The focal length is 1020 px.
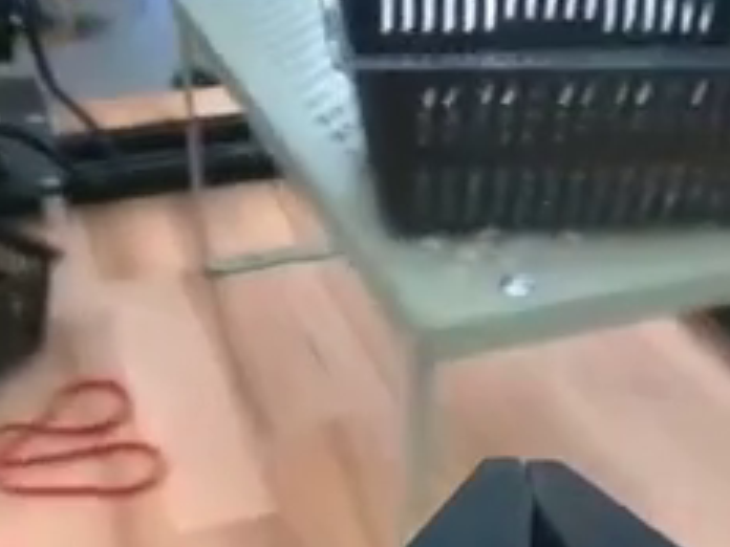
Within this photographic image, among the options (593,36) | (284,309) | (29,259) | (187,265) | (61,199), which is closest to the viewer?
(593,36)

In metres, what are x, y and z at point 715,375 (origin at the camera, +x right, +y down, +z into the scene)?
(0.172, 0.050, 0.487)

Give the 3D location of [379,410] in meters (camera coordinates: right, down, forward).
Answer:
(0.007, 0.063, 0.465)

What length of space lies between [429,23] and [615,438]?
20.7 centimetres

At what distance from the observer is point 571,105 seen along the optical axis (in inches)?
9.97

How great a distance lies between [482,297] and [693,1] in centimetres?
16.2

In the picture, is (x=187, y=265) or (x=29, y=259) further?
(x=187, y=265)

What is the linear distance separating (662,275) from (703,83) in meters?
0.051

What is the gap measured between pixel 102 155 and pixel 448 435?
1.109ft

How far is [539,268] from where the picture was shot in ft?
0.878

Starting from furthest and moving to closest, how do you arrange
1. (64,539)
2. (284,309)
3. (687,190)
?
1. (284,309)
2. (64,539)
3. (687,190)

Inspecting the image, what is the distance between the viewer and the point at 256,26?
45.5 centimetres

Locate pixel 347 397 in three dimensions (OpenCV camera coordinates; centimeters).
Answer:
(-0.7, 5.8, 47.5)

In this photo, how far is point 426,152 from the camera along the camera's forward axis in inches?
10.49

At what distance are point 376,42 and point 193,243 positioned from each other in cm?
28.9

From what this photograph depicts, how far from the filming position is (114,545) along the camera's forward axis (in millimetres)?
393

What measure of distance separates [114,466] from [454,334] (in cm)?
23.2

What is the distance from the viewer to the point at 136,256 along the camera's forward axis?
1.952ft

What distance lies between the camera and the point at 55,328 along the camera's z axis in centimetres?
52.8

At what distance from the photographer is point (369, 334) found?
0.521 m

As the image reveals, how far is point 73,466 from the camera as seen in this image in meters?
0.432

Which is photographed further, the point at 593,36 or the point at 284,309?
the point at 284,309
